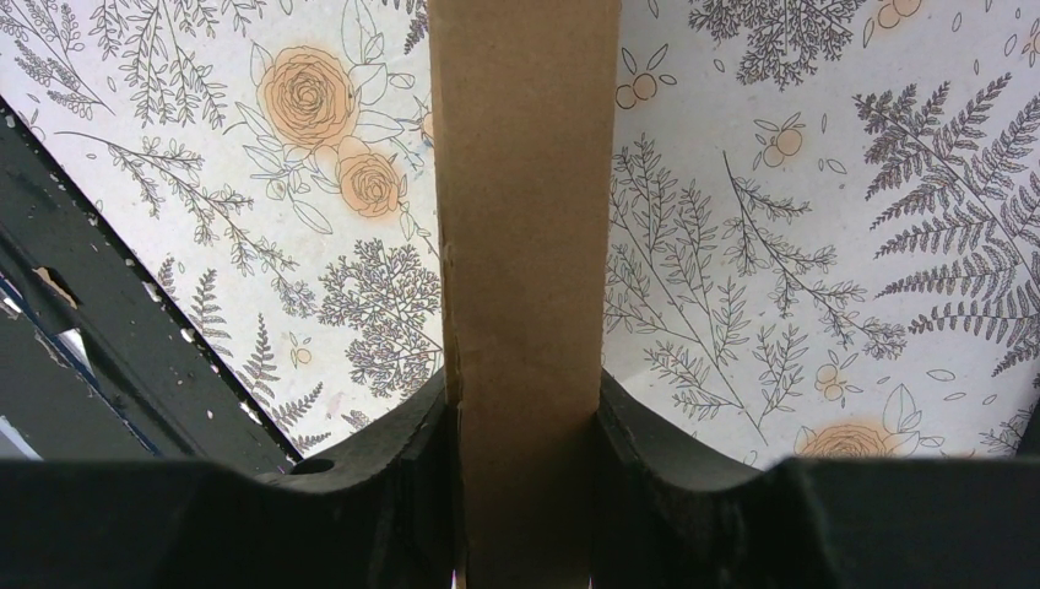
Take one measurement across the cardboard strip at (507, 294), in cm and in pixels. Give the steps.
Physical span ≈ 2.7 cm
Edges: (445, 294), (602, 294)
Span in the image = 602 - 445 = 157 px
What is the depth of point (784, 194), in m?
0.213
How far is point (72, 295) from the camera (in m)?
0.250
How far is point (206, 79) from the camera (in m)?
0.214
